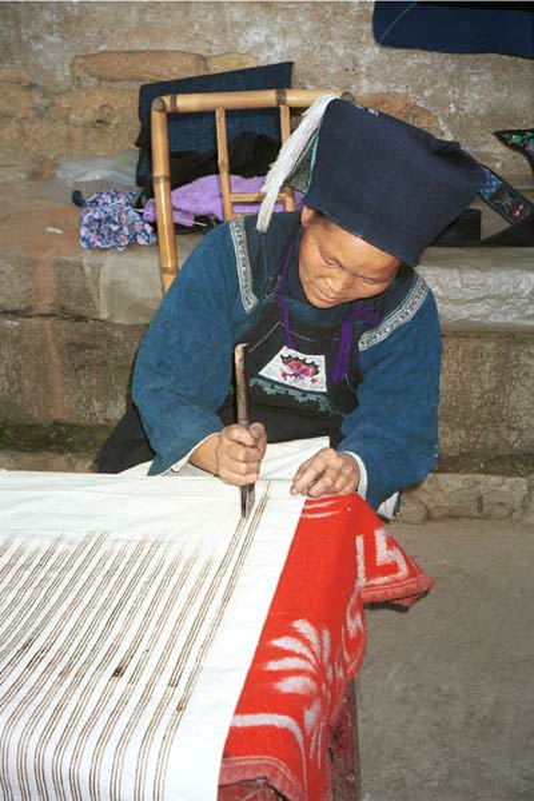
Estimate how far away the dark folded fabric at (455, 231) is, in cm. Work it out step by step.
Edge pixels: (434, 241), (480, 241)
Real span ≈ 15.5 cm
Span in pixels = 480 - 434 = 46 px
Focal length ≈ 880 px
Distance from the camera = focal length * real span / span in pixels = 880 * 15.5 / 46 = 296.5 cm
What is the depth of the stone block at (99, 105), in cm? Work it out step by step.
Edge pixels: (51, 105), (137, 105)
Real span ≈ 38.2 cm
Span in pixels = 137 - 51 = 86 px
Distance from the camera = focal length * real span / span in pixels = 880 * 38.2 / 86 = 390.9 cm
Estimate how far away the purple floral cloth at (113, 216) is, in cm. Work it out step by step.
Edge pixels: (79, 234), (156, 234)
Real span ≈ 26.1 cm
Span in pixels = 156 - 79 = 77 px
Distance from the camera = focal length * real span / span in pixels = 880 * 26.1 / 77 = 298.3 cm
